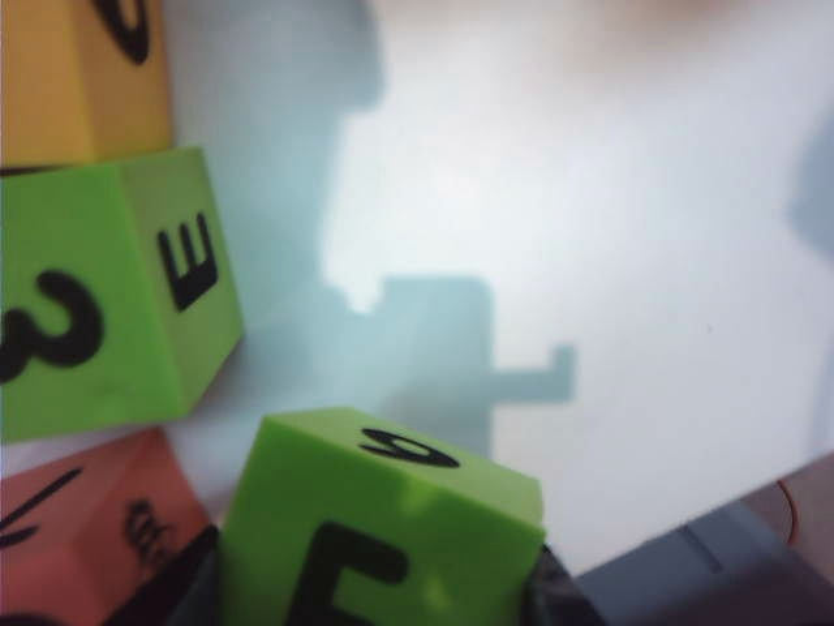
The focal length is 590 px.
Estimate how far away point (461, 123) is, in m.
0.154
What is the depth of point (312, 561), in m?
0.097
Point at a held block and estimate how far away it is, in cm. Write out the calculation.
Location: (392, 510)
Edges: (227, 517), (542, 517)
Size in the image = 542 - 227 = 315 px
True size ≈ 5.3 cm
Depth = focal length × true size / size in the image = 590 × 5.3 / 315 = 9.9 cm
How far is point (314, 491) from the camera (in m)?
0.098
